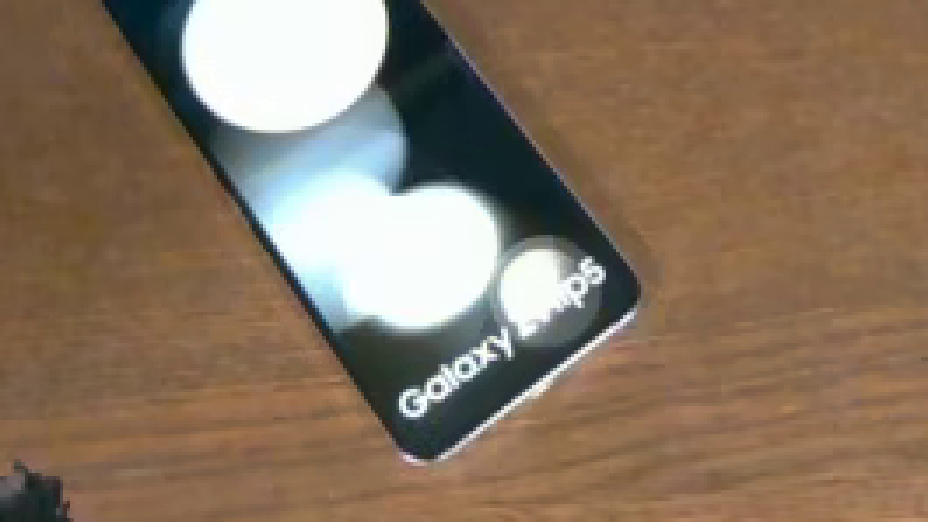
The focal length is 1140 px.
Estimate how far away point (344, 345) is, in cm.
28.1
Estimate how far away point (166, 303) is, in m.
0.29
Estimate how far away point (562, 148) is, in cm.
30.4
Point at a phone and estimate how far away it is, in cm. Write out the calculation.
Pixel: (464, 282)
Edges: (256, 230), (480, 79)
Size in the image = sqrt((480 - 256)^2 + (230 - 79)^2) = 270 px
Actual size ≈ 7.0 cm
Distance from the camera = focal length * actual size / size in the image = 1140 * 7.0 / 270 = 29.6 cm
